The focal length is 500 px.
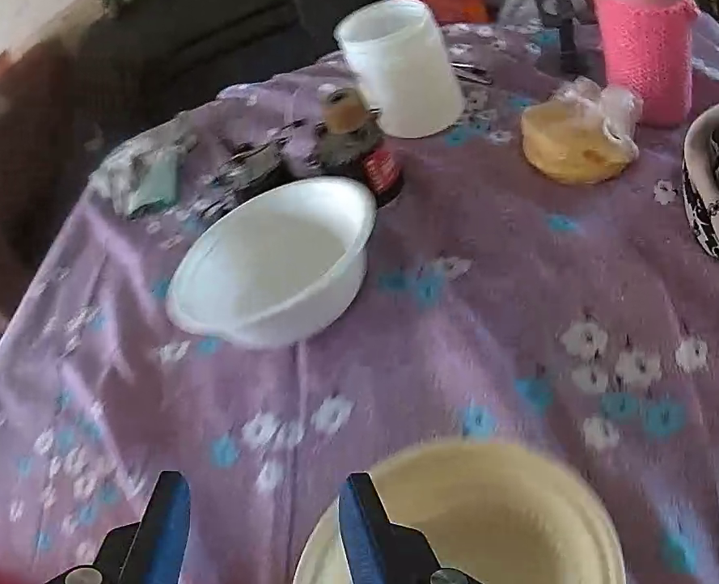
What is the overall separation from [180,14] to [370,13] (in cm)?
121.4

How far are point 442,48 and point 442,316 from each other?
23.5 cm

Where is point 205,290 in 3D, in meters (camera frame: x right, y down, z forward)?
(-0.109, -0.002, 0.344)

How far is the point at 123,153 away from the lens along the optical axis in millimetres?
578

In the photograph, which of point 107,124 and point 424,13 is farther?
point 107,124

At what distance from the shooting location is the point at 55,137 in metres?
1.42

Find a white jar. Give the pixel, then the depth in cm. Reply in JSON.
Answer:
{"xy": [399, 65], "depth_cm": 37.0}

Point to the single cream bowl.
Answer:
(496, 574)

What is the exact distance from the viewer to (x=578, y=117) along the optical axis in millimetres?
329

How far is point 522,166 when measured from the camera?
1.192ft

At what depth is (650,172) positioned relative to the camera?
0.31 metres

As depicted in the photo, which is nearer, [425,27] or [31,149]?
[425,27]

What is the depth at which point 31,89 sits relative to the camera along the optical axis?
133.2cm

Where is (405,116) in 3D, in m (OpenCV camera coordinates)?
(0.044, -0.151, 0.410)

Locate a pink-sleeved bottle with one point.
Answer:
(641, 24)

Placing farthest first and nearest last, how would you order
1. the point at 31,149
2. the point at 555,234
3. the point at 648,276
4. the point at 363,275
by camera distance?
the point at 31,149 → the point at 363,275 → the point at 555,234 → the point at 648,276

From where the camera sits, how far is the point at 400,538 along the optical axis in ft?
0.29

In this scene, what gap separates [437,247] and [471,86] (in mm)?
203

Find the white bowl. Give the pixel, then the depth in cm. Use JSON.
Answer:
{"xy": [277, 267], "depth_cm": 37.4}

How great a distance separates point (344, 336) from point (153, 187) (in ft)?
1.09

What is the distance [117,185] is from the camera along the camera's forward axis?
1.828 ft
